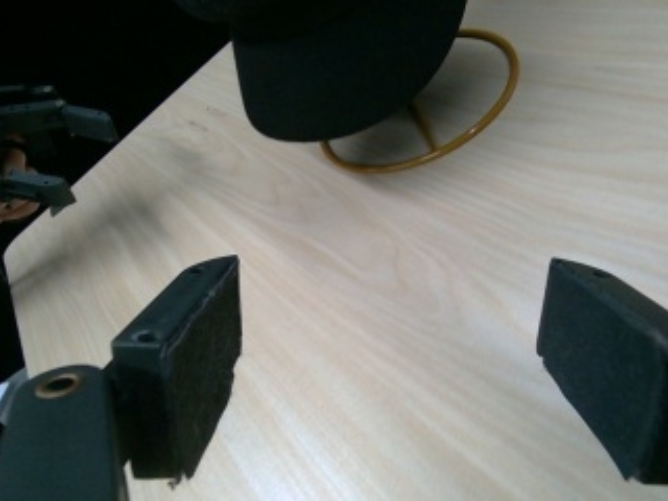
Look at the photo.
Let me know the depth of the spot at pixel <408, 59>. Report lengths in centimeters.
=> The depth is 22.4 centimeters.
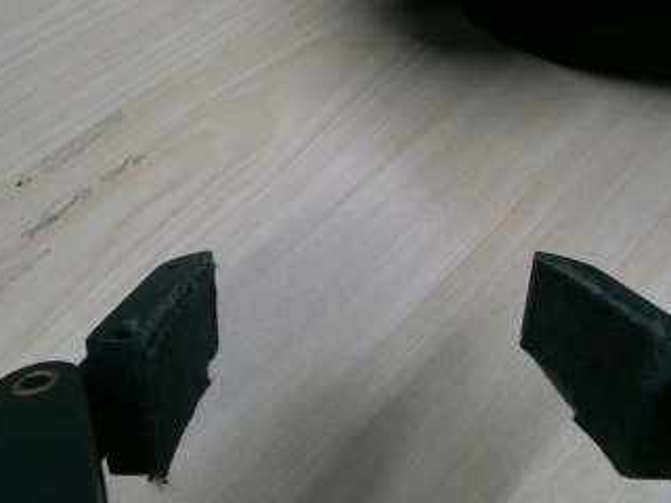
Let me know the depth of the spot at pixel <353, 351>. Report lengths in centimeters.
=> The depth is 14.7 centimeters.
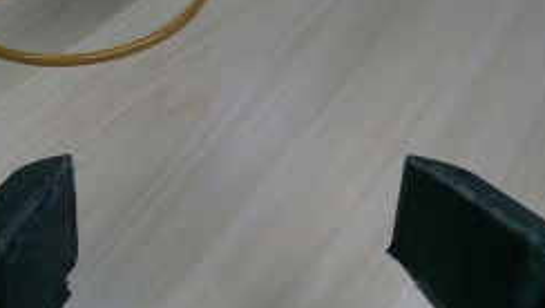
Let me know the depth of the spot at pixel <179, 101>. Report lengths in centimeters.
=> The depth is 23.7 centimeters.
